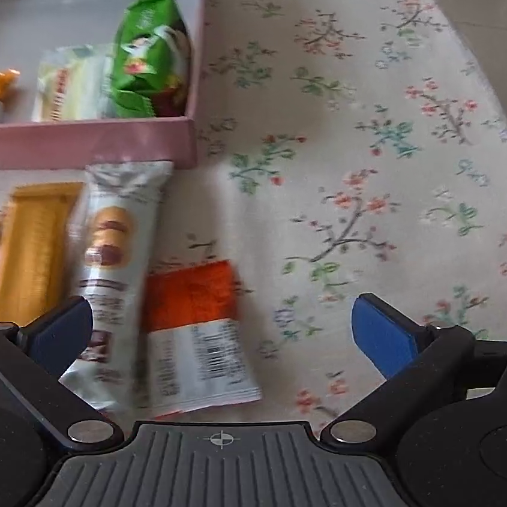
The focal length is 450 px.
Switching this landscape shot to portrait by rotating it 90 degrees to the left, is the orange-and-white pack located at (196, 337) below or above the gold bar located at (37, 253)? above
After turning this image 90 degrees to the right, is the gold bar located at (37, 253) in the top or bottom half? top
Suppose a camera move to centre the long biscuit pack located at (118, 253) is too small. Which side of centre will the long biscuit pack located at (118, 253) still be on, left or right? left
